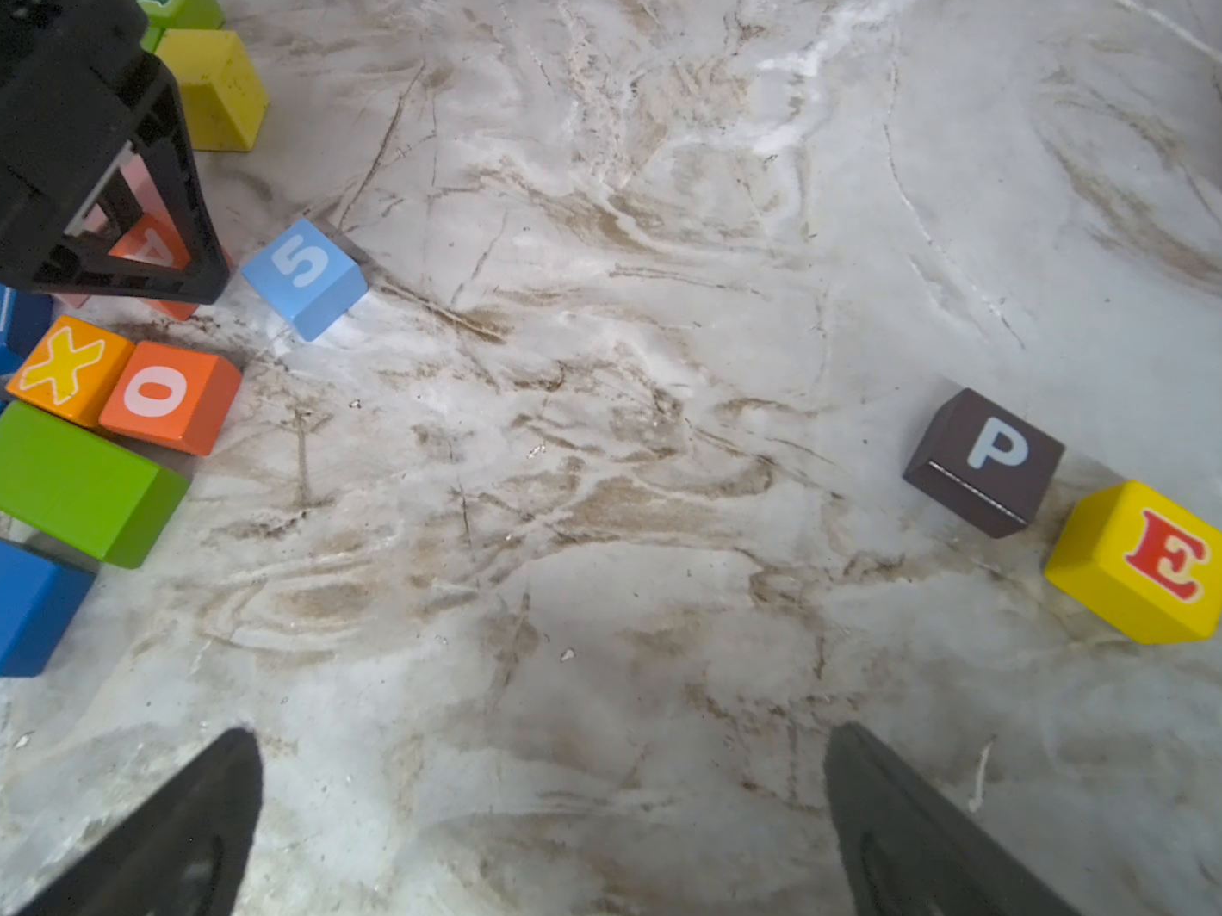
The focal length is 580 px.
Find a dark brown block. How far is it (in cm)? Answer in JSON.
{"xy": [984, 461], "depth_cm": 16.7}
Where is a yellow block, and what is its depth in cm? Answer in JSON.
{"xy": [1139, 558], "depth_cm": 15.1}
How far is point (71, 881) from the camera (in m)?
0.065
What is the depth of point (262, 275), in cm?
20.0
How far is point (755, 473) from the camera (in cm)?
18.3
